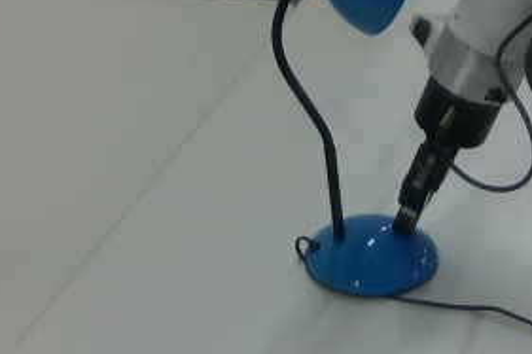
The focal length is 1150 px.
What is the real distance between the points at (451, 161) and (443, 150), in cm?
2.9
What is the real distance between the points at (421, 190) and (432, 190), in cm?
4.9
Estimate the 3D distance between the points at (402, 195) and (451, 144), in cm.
7.2
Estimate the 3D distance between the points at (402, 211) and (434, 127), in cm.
11.3
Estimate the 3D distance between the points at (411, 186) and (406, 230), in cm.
9.0
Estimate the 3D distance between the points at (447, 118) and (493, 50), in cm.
8.2
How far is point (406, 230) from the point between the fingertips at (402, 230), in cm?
1.9
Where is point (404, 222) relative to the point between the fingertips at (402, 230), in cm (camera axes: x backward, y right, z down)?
2.2, -0.1, -0.7
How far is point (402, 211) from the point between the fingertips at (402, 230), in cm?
3.3
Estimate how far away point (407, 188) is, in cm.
109.4
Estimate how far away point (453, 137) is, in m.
1.08
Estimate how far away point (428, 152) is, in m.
1.09
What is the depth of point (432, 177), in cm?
111.0
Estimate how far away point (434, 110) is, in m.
1.07
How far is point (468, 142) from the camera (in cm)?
108.3
